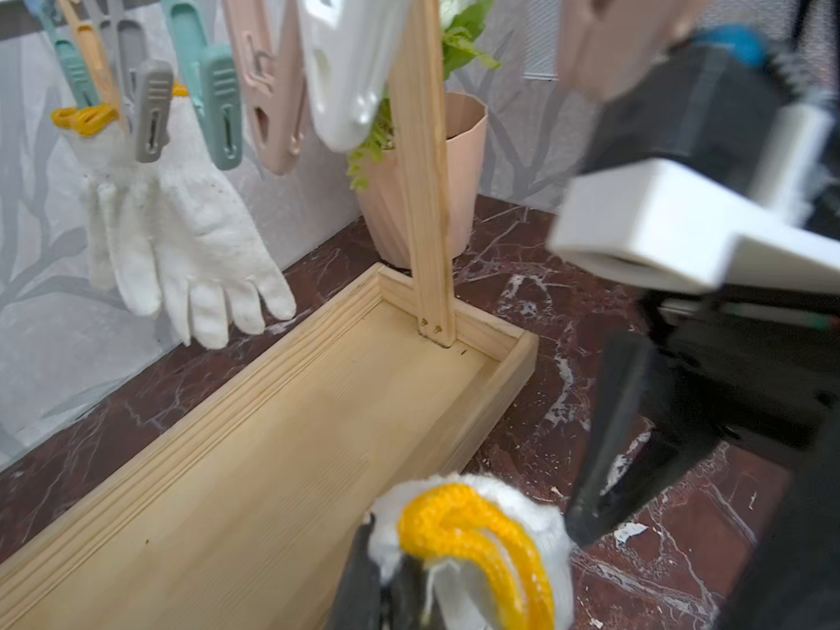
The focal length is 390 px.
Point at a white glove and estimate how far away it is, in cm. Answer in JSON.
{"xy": [213, 257], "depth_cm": 29.0}
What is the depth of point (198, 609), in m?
0.321
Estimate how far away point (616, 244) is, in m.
0.090
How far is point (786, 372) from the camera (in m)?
0.115
